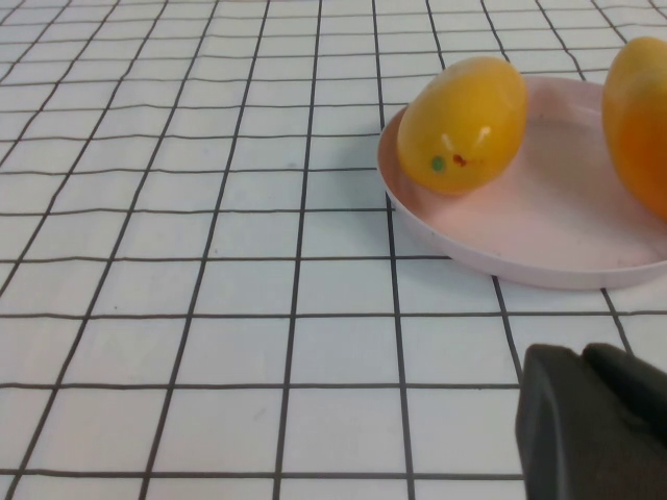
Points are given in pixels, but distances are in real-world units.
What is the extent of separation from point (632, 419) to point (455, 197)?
0.888 feet

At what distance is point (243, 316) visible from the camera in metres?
0.293

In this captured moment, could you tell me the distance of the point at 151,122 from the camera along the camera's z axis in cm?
42.7

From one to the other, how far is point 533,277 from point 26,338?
232 millimetres

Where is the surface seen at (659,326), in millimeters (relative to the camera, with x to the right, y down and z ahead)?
(143, 30, 275)

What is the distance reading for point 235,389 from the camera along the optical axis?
0.263m

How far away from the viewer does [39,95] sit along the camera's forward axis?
0.464 meters

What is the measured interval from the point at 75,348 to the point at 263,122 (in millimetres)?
204

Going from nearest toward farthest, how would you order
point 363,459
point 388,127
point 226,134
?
point 363,459, point 388,127, point 226,134

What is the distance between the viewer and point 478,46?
1.606 ft

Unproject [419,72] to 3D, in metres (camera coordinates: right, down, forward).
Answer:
(0.066, -0.136, 0.462)

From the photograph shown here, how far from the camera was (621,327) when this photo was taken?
0.904ft

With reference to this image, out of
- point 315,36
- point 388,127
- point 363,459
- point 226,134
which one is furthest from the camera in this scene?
point 315,36

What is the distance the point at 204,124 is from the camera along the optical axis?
423mm

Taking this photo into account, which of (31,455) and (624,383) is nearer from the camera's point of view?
(624,383)

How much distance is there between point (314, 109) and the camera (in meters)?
0.431

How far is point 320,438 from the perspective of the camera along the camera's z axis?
24.3cm

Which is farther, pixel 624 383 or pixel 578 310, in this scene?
pixel 578 310

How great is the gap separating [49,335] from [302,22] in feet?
1.182

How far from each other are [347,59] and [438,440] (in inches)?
13.04

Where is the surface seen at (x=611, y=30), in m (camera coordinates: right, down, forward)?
(0.220, -0.178, 0.495)

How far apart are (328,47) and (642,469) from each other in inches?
18.62

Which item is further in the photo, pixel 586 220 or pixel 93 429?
pixel 586 220
